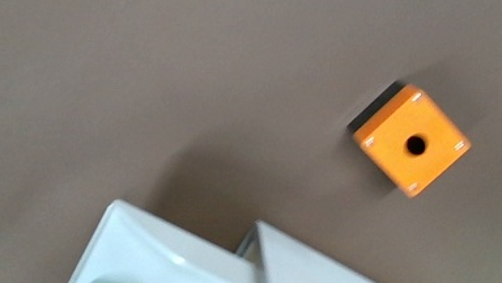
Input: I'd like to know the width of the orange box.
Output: That'd be about 9.9cm.
